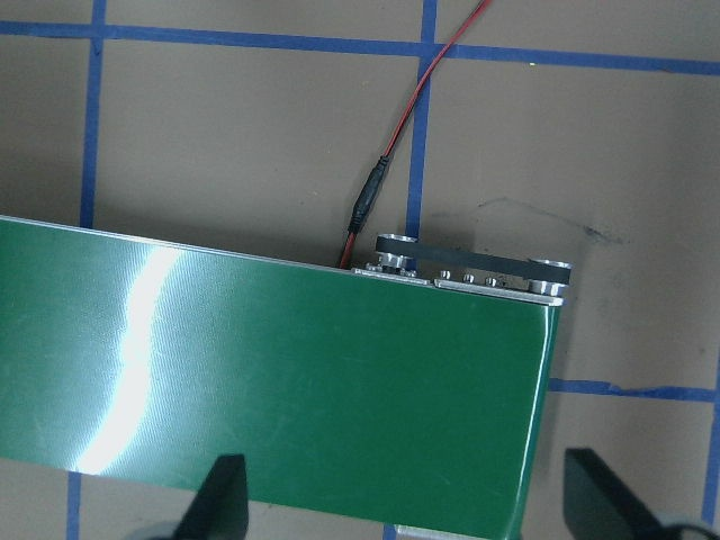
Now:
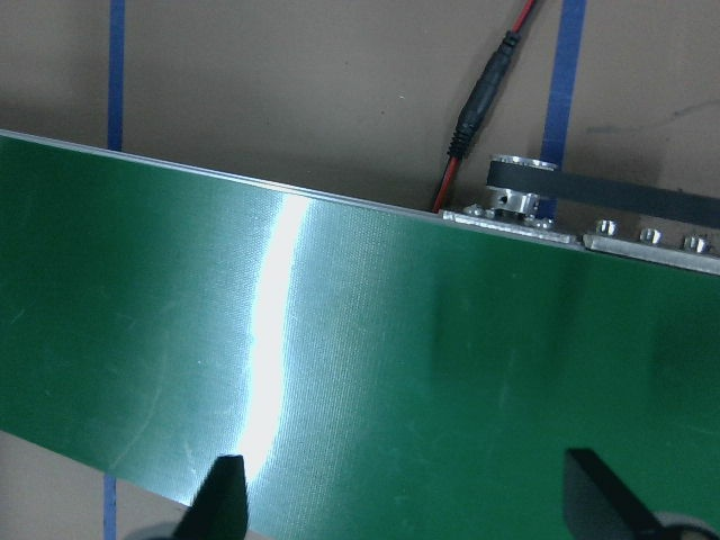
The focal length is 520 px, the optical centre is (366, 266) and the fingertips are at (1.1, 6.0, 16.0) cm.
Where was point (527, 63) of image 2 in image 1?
[393, 175]
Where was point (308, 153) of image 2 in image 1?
[250, 228]
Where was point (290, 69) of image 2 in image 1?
[234, 172]
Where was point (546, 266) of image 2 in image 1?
[406, 298]
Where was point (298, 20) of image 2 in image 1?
[238, 140]
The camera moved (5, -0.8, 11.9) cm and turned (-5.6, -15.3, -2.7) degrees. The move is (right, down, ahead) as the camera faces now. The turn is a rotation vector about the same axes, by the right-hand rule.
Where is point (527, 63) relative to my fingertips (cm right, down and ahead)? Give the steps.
Same point in image 1: (393, 175)
Lens distortion: small
Without the rotation = (393, 175) rotated by (5.6, 15.3, 2.7) degrees = (546, 120)
Shift in y = 120 - 63 = 57 px
Pixels from centre = 120 - 266 = -146 px
Depth = (focal length * move down - pixels from centre * move ahead) / shift = (520 * (-0.8) - (-146) * 11.9) / 57 = (-416 - (-1737.4)) / 57 = 1321.4 / 57 = 23.2 cm
Right of the camera = (x - centre x) * depth / focal length = (527 - 366) * 23.2 / 520 = 7.2 cm
Down from the camera = (y - centre y) * depth / focal length = (63 - 266) * 23.2 / 520 = -9.1 cm
Offset = (right, down, depth) - fingertips = (7.2, -9.1, 23.2) - (1.1, 6.0, 16.0) = (6.1, -15.1, 7.2) cm
Would closing now pinch that exact spot? no
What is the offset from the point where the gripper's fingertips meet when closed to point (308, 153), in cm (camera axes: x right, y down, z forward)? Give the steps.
Same point in image 1: (250, 228)
Lens distortion: small
Without the rotation = (250, 228) rotated by (5.6, 15.3, 2.7) degrees = (393, 175)
Shift in x = 393 - 308 = 85 px
Pixels from centre = 393 - 366 = 27 px
Depth = (focal length * move right - pixels from centre * move ahead) / shift = (520 * 5 - 27 * 11.9) / 85 = (2600 - 321.3) / 85 = 2278.7 / 85 = 26.8 cm
Right of the camera = (x - centre x) * depth / focal length = (308 - 366) * 26.8 / 520 = -3.0 cm
Down from the camera = (y - centre y) * depth / focal length = (153 - 266) * 26.8 / 520 = -5.8 cm
Offset = (right, down, depth) - fingertips = (-3.0, -5.8, 26.8) - (1.1, 6.0, 16.0) = (-4.1, -11.8, 10.8) cm
Would closing now pinch that exact spot? no
